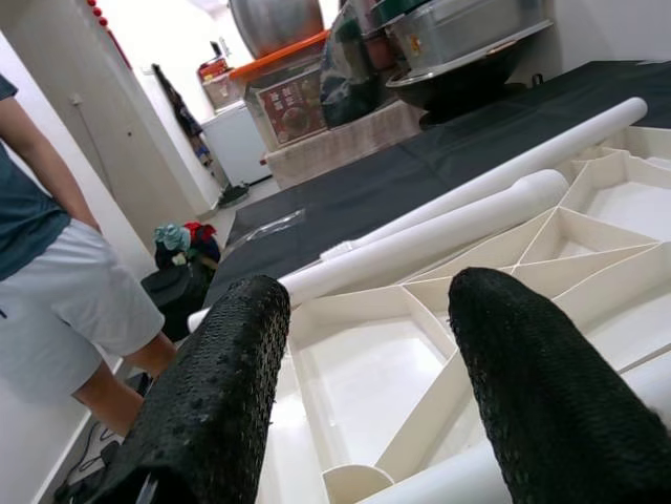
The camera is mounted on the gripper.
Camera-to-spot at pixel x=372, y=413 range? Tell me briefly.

It's 29.9 centimeters away.

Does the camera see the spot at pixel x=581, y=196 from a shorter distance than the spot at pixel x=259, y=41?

Yes

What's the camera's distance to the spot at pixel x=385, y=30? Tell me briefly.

It's about 121.7 centimeters away.

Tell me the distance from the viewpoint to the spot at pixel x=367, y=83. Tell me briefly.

It's 126.1 centimeters away.

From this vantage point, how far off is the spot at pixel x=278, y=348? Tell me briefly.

That's 9.7 centimeters.

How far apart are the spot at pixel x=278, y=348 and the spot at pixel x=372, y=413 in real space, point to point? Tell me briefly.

It's about 22.5 centimeters.

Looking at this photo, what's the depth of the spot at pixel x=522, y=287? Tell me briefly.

Close to 8.8 centimeters.

